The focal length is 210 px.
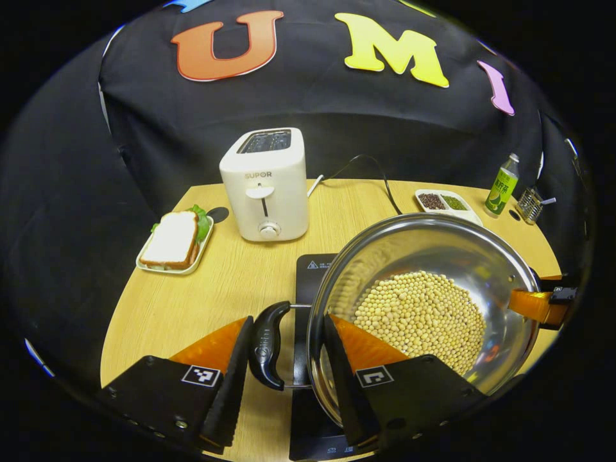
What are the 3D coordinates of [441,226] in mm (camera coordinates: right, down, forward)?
(145, -6, 190)

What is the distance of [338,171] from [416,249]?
1.356 ft

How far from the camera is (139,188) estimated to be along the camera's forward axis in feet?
1.552

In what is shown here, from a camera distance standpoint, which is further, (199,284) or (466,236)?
(199,284)

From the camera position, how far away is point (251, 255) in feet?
1.031

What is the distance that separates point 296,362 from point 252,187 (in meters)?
0.238

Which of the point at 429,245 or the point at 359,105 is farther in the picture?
the point at 359,105

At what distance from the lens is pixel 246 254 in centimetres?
31.7

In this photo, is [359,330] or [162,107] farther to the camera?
[162,107]

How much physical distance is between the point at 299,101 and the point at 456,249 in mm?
479

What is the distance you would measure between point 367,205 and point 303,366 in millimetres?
361

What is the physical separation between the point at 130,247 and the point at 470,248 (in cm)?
79.9

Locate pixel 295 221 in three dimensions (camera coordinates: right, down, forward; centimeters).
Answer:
(-1.9, -1.7, 31.1)

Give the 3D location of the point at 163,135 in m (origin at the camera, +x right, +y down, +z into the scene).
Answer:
(-0.395, -0.306, 0.405)

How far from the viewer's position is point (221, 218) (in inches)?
15.22

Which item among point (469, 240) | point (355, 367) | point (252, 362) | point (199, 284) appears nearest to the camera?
point (355, 367)

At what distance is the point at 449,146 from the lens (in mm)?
496

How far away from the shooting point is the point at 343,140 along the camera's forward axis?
49.3 cm

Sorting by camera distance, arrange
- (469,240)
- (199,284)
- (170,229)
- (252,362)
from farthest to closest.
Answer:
(170,229), (199,284), (469,240), (252,362)

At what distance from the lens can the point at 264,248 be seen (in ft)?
1.075

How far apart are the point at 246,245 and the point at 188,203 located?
241 millimetres

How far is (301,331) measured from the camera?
18.7 centimetres

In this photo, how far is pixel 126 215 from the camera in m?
0.438
